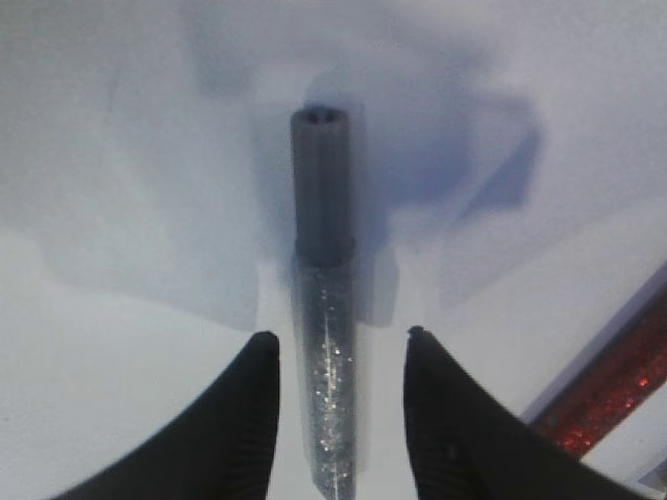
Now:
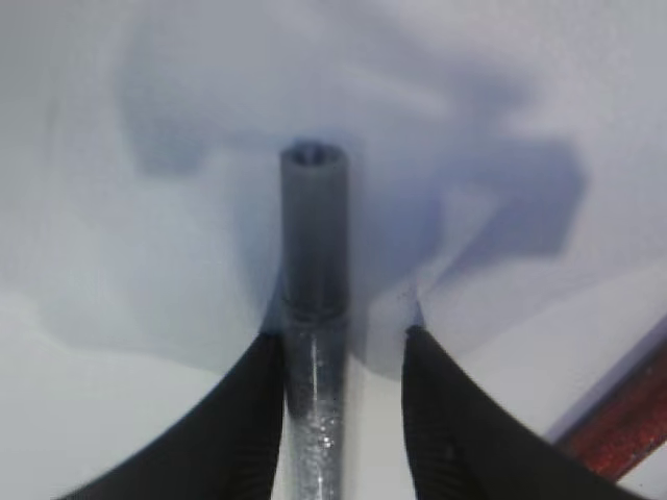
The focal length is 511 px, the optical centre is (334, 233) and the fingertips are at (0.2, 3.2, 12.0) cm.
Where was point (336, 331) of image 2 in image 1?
[342, 279]
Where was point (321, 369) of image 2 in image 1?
[329, 313]
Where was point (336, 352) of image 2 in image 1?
[343, 300]
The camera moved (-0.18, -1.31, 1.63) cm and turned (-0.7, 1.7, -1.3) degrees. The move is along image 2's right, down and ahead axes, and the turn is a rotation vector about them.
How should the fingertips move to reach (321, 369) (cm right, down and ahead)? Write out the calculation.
Match in image 1: (329, 313)
Lens distortion: small
Corrected for the turn = (329, 313) rotated by (0.7, -1.7, 1.3) degrees = (312, 306)
Parallax in y = 306 - 369 = -63 px
Pixels from centre = 306 - 233 = 73 px
Depth = (focal length × move down - pixels from centre × move ahead) / parallax = (511 × (-1.31) - 73 × 1.63) / (-63) = (-669.41 - 118.99) / (-63) = -788.4 / (-63) = 12.5 cm
Right of the camera = (x - centre x) × depth / focal length = (321 - 334) × 12.5 / 511 = -0.3 cm
Down from the camera = (y - centre y) × depth / focal length = (369 - 233) × 12.5 / 511 = 3.3 cm
From the fingertips = (right, down, depth) - fingertips = (-0.3, 3.3, 12.5) - (0.2, 3.2, 12.0) = (-0.5, 0.1, 0.5) cm
Between the fingers? yes
